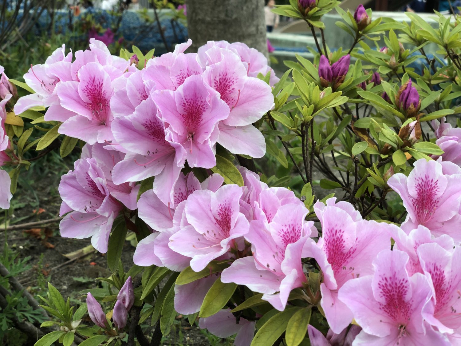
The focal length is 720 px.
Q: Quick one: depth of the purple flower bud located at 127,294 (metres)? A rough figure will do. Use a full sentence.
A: From where the picture was taken, the purple flower bud located at 127,294 is about 0.63 m away.
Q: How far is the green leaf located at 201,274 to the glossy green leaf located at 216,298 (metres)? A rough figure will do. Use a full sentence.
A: The green leaf located at 201,274 and the glossy green leaf located at 216,298 sit about 0.02 m from each other.
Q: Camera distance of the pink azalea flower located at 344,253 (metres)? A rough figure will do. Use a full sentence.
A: The photo places the pink azalea flower located at 344,253 at a depth of 0.50 m.
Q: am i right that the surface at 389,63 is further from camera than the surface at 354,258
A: Yep
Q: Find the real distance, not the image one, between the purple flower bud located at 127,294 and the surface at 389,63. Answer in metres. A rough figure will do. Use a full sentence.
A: Measured in 3D, the distance from the purple flower bud located at 127,294 to the surface at 389,63 is 0.40 m.
